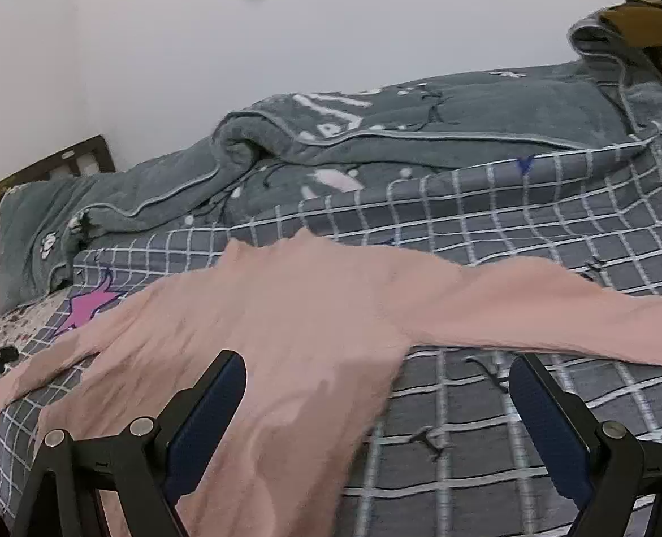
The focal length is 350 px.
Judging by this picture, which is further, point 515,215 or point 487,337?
point 515,215

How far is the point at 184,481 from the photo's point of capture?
0.07 metres

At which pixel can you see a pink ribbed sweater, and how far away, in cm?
(287, 327), 32.1 cm

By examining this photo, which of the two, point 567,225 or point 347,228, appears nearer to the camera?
point 567,225

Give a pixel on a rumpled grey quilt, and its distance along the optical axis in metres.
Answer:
(428, 140), 0.436 metres

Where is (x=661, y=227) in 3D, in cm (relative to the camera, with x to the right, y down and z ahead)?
(36.4, -4.4, 25.6)

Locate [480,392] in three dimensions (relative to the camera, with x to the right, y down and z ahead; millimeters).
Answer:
(92, 79, 196)

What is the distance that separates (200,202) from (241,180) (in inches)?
3.46

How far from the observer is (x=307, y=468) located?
0.18 meters

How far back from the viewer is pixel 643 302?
199 millimetres

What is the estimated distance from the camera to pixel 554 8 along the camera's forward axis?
0.50 m

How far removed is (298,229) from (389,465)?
1.203 feet

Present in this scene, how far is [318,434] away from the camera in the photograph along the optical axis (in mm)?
202

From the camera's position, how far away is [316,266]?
40.6 centimetres

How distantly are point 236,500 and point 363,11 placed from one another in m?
0.90

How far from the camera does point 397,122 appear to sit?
1.566 feet

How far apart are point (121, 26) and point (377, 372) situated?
1.32 m

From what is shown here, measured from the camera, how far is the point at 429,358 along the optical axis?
0.24 meters

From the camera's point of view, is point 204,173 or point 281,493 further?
point 204,173
